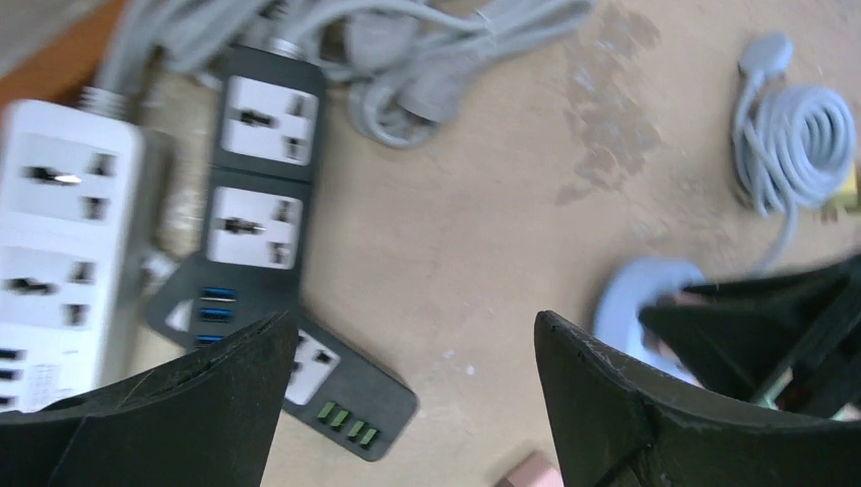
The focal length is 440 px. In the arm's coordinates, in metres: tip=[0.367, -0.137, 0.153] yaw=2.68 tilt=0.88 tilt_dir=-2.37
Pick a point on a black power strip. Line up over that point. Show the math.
Black power strip: pixel (232, 284)
Where the gripper would land: (342, 283)
Gap right in the image ~ -0.060 m
Gap up in the image ~ 0.007 m
Image right, in the arm's axes = (cos(yaw), sin(yaw)) = (cos(2.68), sin(2.68)) = (-0.895, 0.445)
Image up, in the arm's axes = (-sin(yaw), cos(yaw)) = (-0.445, -0.895)
Move = gap right * image right + gap up * image up = -0.060 * (-0.895, 0.445) + 0.007 * (-0.445, -0.895) = (0.051, -0.033) m
Target = tip + move = (0.367, -0.137) + (0.051, -0.033) = (0.418, -0.170) m
Length of the move = sqrt(0.051**2 + (-0.033)**2) = 0.061 m
Already lined up (within 0.02 m)? 0.061 >= 0.02, so no
